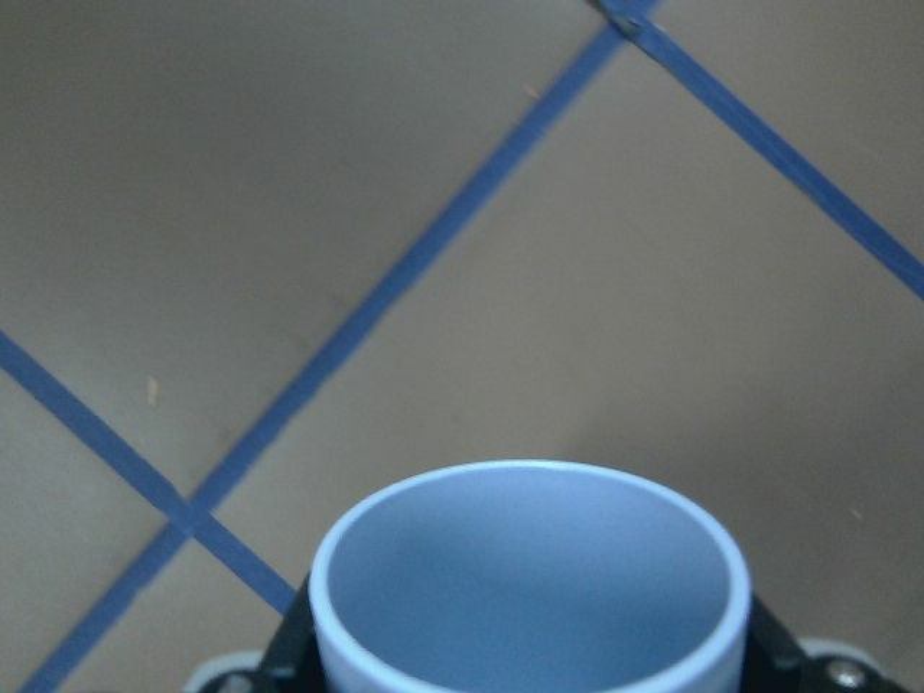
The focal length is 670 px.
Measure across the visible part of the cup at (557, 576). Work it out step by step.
Physical size ≈ 9.1 cm
Opposite edges: (311, 576), (748, 576)
Size in the image = 748 - 311 = 437 px
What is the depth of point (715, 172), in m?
0.24
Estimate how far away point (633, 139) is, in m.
0.24
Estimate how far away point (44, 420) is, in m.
0.24
